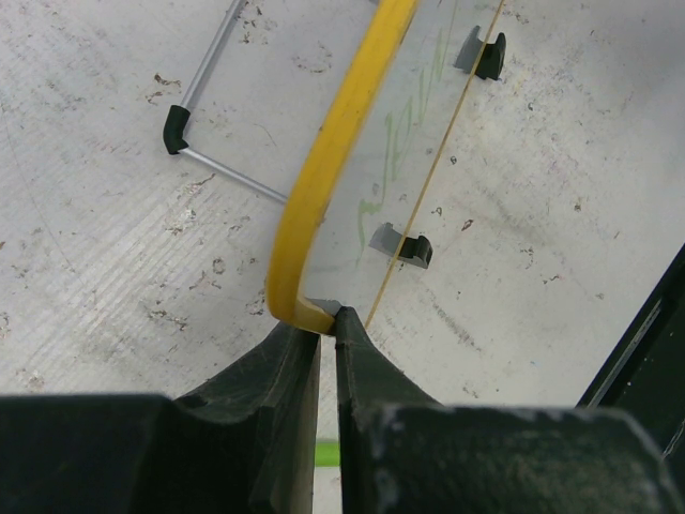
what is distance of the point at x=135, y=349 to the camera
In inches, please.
9.9 inches
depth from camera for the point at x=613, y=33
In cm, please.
35.9 centimeters
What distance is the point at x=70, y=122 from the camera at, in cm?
24.8 centimeters
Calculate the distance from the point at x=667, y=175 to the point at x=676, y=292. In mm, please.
95 millimeters
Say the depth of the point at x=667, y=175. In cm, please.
37.1 centimeters
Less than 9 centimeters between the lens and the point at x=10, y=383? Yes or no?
no
